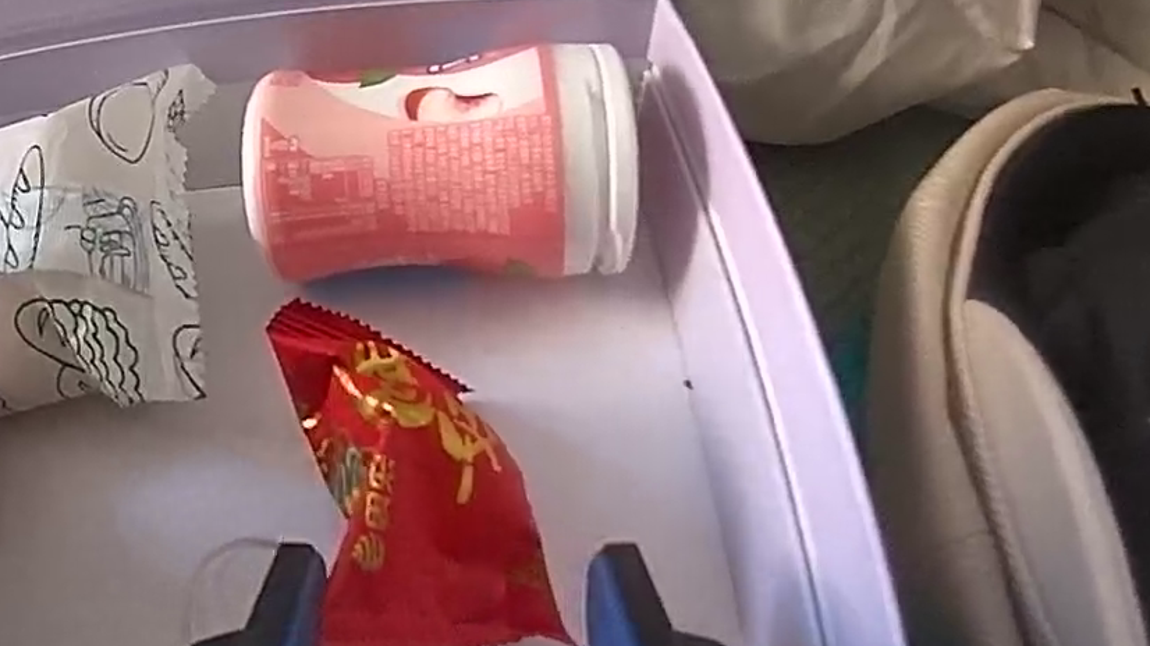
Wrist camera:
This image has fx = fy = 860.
1. Longest visible extent of the pink bottle at (x=450, y=177), in m? Leave out the unit.
0.08
2. Depth estimate for the printed white pouch at (x=60, y=254), please. (in m) Leave out the unit.
0.16
3. From this photo, how wide is the pink bottle at (x=450, y=177), in m? Leave out the unit.
0.04
4. Straight-line distance, the pink bottle at (x=450, y=177) to the printed white pouch at (x=60, y=254), in m? Leave out the unit.
0.08
